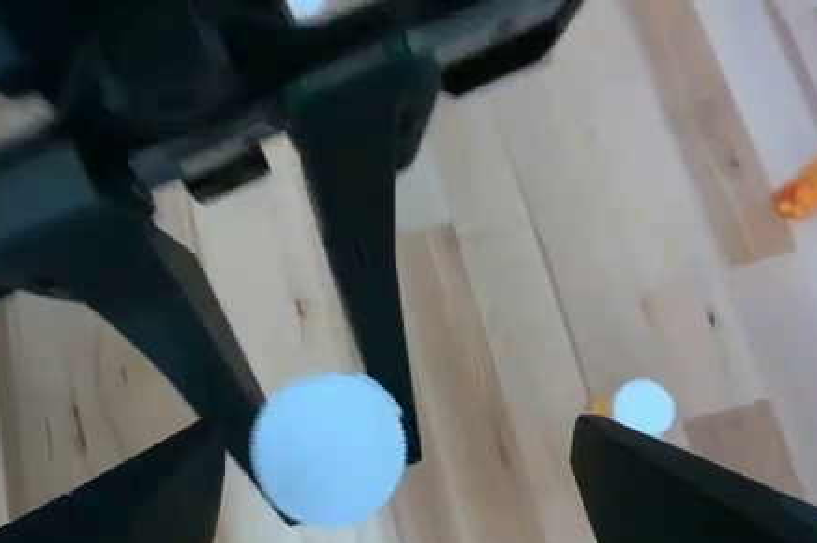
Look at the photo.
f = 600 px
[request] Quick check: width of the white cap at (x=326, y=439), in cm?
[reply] 2.6 centimetres
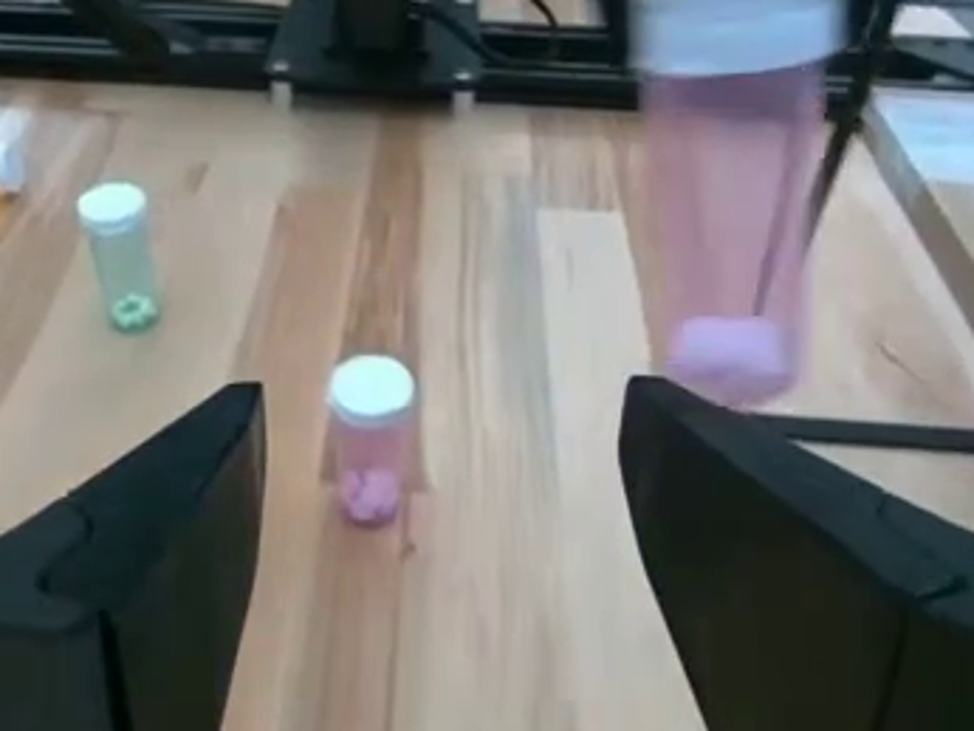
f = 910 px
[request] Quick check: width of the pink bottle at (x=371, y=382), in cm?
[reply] 2.6 centimetres
